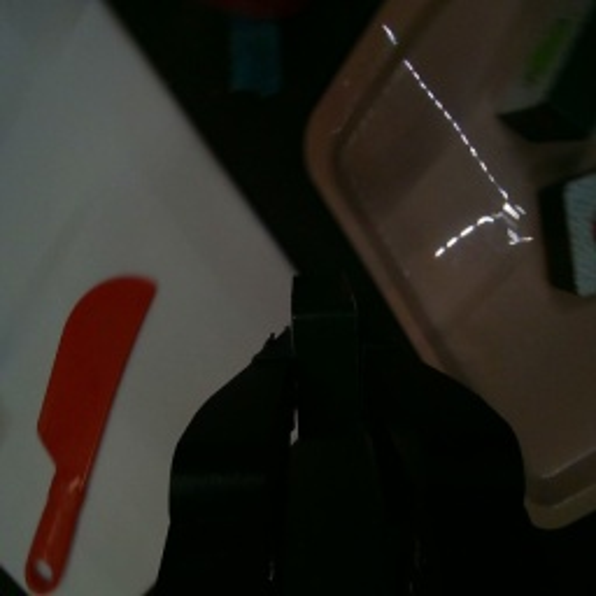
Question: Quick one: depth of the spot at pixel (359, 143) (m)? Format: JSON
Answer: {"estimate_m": 0.174}

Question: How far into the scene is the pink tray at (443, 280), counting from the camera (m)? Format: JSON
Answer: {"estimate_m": 0.185}

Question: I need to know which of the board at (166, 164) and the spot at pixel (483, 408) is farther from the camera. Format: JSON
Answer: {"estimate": "board at (166, 164)"}

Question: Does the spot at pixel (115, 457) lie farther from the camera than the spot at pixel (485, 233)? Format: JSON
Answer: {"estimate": true}

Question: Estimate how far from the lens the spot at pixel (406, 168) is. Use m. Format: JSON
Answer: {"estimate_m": 0.175}

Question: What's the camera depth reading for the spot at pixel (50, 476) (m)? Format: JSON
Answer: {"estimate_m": 0.239}

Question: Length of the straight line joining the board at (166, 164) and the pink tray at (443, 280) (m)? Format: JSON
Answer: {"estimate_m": 0.148}

